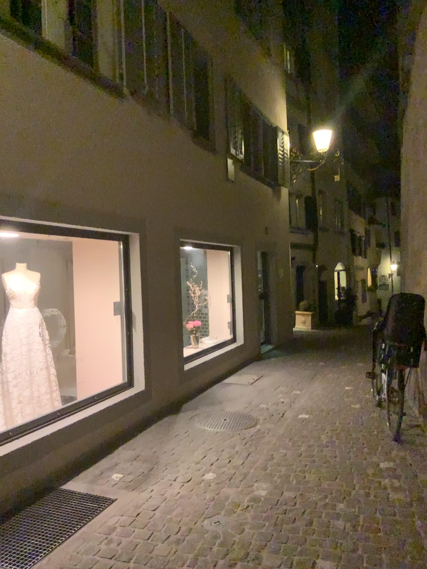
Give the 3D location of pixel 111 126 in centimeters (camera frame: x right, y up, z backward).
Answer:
(-100, 150, -469)

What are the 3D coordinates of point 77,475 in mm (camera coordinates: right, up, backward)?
(-1071, -1570, -3768)

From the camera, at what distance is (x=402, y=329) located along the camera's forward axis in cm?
414

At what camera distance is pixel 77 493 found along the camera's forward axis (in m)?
3.46

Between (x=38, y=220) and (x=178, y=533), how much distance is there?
2.47 metres

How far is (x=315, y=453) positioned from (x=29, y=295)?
3.06 meters

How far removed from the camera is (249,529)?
2906 mm

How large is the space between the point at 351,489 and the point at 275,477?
561 millimetres

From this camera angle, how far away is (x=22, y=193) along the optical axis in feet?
11.6

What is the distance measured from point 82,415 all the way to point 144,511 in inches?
49.7

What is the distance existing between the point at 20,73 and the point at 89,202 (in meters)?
1.19

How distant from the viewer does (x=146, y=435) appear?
460 cm

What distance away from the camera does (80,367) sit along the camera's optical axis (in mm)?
4574

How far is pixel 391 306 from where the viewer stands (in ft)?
13.7

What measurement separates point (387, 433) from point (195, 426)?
1.85 m

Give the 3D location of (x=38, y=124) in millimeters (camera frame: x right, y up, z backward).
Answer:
(-1368, 1204, -3709)

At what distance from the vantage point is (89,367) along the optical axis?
4.65 meters

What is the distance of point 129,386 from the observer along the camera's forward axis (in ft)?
16.3
